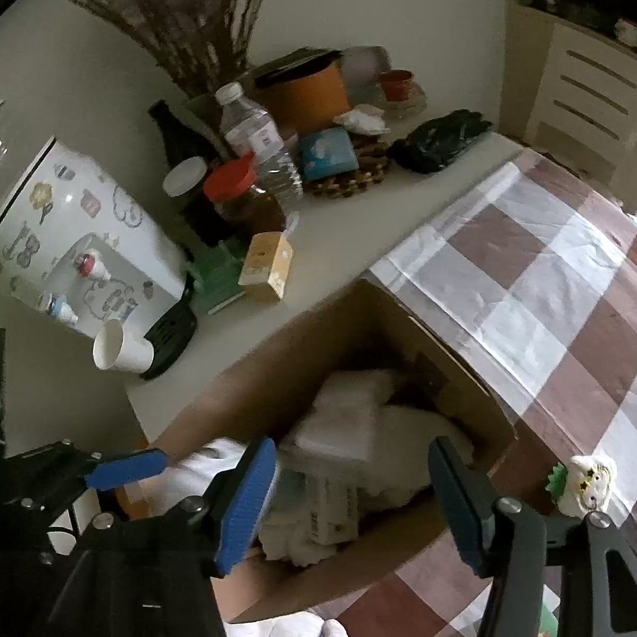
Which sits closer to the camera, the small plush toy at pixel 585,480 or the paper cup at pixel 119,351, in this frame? the small plush toy
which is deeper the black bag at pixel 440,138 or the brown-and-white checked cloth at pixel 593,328 the black bag
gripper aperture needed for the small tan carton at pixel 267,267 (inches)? approx. 2.4in
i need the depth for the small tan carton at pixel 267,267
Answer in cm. approx. 37.2cm
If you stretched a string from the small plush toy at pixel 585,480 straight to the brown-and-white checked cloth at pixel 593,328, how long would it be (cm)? approx. 18.6cm
